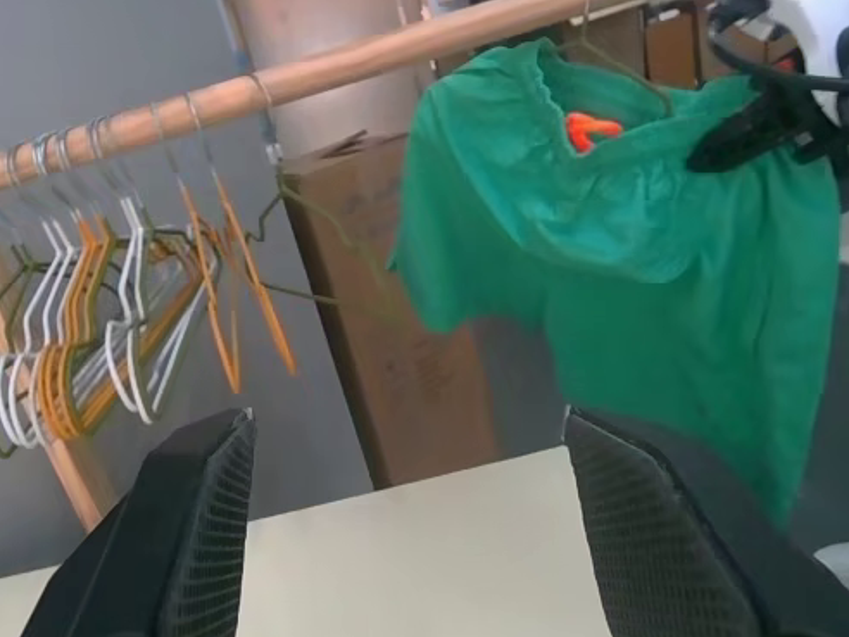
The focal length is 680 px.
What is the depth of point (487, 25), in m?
0.435
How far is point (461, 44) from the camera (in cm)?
44.8
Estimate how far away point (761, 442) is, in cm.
49.6
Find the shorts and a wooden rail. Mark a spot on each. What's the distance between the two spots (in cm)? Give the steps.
Shorts: at (634, 254), depth ≈ 45.1 cm
Wooden rail: at (323, 76), depth ≈ 45.6 cm
Offset across the image ≈ 23.9 cm
Depth offset = 45.6 − 45.1 = 0.5 cm
Total distance = √(offset across the image² + depth offset²) = √(23.9² + 0.5²) = 23.9 cm
